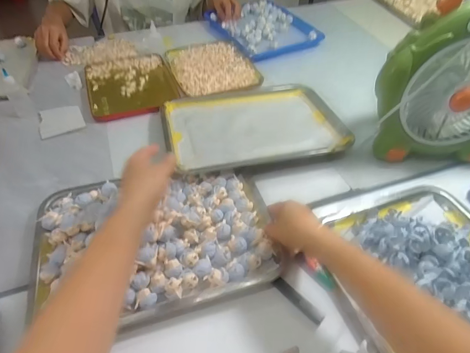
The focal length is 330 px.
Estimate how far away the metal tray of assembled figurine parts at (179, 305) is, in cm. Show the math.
Edge pixels: (29, 274), (288, 262)
True size ≈ 38.8 cm
Size in the image = √((288 − 29)² + (274 − 262)²) = 259 px
Depth = focal length × true size ÷ size in the image = 330 × 38.8 ÷ 259 = 49.4 cm
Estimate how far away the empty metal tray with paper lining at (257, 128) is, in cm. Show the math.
Edge pixels: (165, 144), (340, 119)
True size ≈ 36.7 cm
Size in the image = √((340 − 165)² + (144 − 119)²) = 177 px
Depth = focal length × true size ÷ size in the image = 330 × 36.7 ÷ 177 = 68.4 cm
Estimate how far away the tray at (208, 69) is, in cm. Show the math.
Edge pixels: (173, 76), (253, 64)
True size ≈ 21.0 cm
Size in the image = √((253 − 173)² + (76 − 64)²) = 81 px
Depth = focal length × true size ÷ size in the image = 330 × 21.0 ÷ 81 = 85.6 cm
